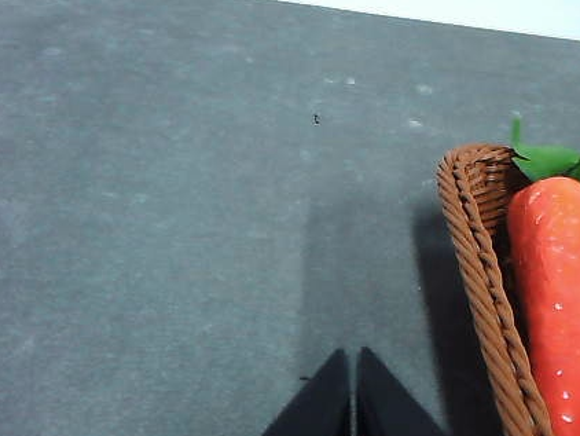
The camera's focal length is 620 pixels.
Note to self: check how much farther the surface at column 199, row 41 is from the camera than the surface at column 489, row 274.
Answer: 13.9in
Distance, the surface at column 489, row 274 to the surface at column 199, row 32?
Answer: 17.9in
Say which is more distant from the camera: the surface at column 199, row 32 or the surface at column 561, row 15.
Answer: the surface at column 561, row 15
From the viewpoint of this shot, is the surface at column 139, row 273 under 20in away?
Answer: yes
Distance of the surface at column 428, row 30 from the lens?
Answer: 27.2in
